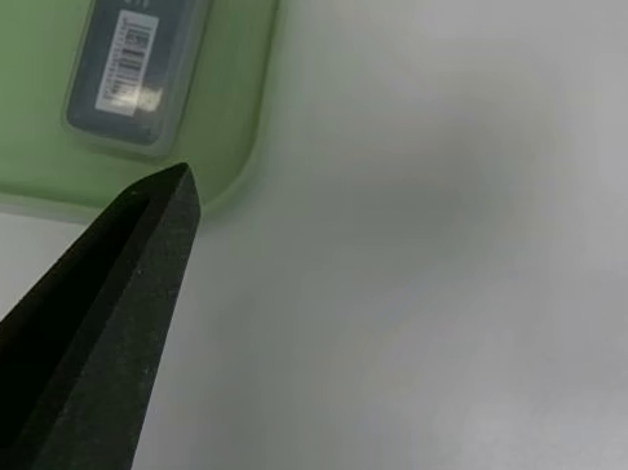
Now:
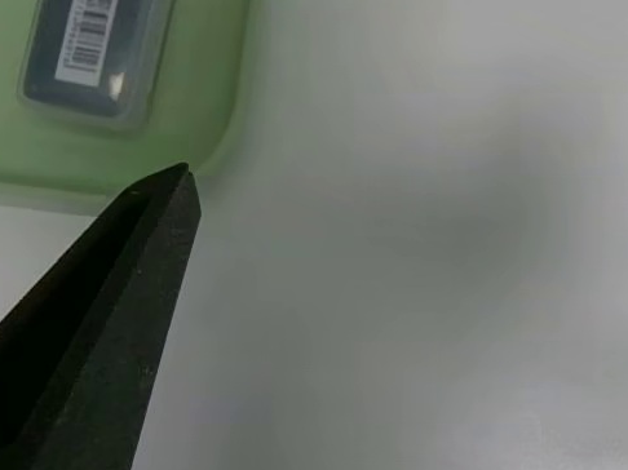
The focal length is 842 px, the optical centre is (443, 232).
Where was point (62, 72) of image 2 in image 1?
[102, 103]
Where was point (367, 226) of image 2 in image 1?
[370, 251]
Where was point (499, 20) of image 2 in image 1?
[496, 68]
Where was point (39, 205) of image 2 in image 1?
[70, 219]
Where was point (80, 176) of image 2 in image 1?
[111, 196]
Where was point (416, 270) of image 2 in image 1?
[413, 292]
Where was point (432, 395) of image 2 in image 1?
[424, 406]
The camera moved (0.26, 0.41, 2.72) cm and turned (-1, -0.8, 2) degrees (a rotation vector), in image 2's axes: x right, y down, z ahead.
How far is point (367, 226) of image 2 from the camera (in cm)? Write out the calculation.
Same point in image 1: (370, 251)
Lens distortion: small
Without the rotation = (370, 251) rotated by (1, 0.8, -2) degrees = (382, 239)
Disparity in x = 382 - 367 = 15 px
Pixels from centre = 382 - 443 = -61 px
Depth = (focal length * move right - pixels from centre * move ahead) / disparity = (842 * 0.26 - (-61) * 2.72) / 15 = (218.92 - (-165.92)) / 15 = 384.84 / 15 = 25.7 cm
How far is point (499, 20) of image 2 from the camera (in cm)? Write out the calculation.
Same point in image 1: (496, 68)
Lens distortion: small
Without the rotation = (496, 68) rotated by (1, 0.8, -2) degrees = (502, 51)
Disparity in y = 51 - 20 = 31 px
Pixels from centre = 51 - 232 = -181 px
Depth = (focal length * move down - pixels from centre * move ahead) / disparity = (842 * 0.41 - (-181) * 2.72) / 31 = (345.22 - (-492.32)) / 31 = 837.54 / 31 = 27.0 cm
